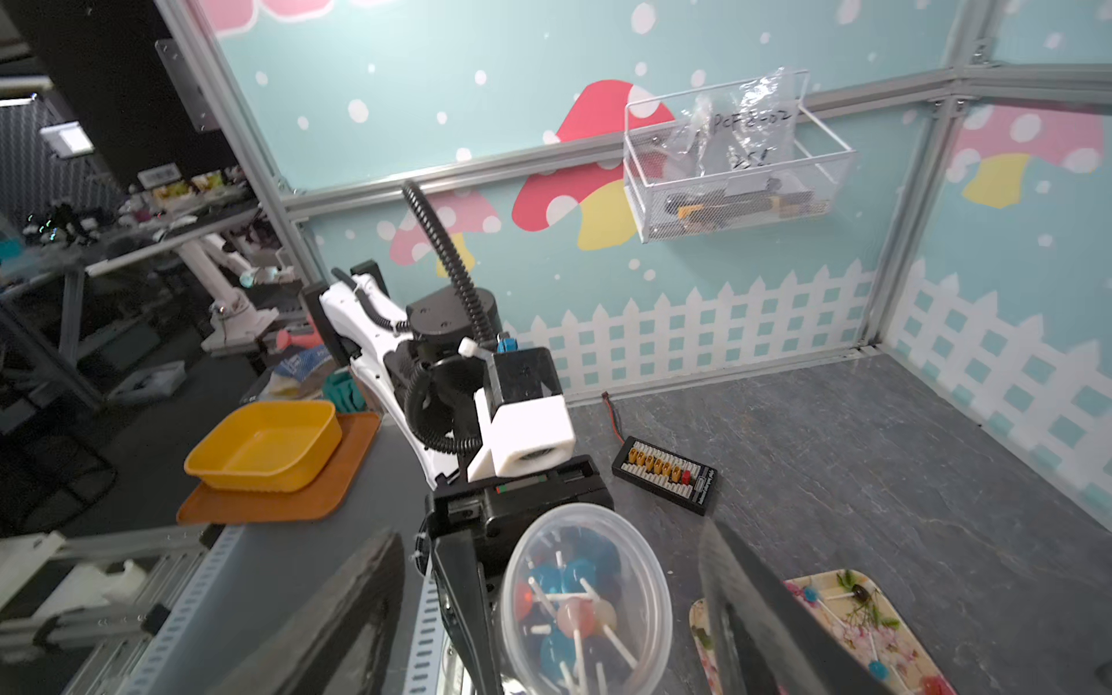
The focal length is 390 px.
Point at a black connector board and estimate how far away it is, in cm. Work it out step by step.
Position in the image: (685, 481)
Edges: (657, 493), (674, 453)
Apparent size = √((674 - 657)² + (493 - 453)²) = 43 px
True size ≈ 6.6 cm
Depth = focal length × true size / apparent size = 390 × 6.6 / 43 = 59.9 cm
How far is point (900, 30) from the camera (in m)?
0.547
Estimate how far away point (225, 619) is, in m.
0.537
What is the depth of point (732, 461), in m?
0.605
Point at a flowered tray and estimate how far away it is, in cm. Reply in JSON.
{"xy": [843, 599], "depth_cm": 44.0}
